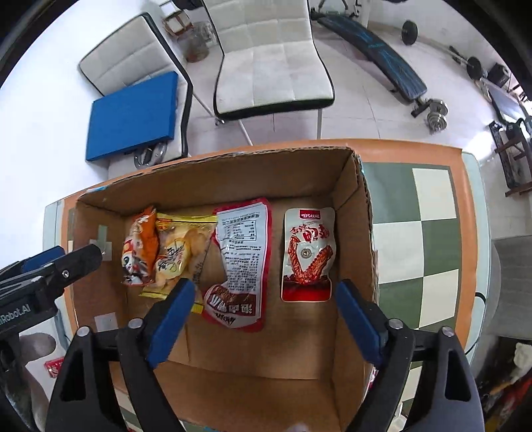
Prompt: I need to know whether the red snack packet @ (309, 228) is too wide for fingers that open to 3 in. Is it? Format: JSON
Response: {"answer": false}

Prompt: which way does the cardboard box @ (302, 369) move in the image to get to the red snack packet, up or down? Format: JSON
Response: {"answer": "up"}

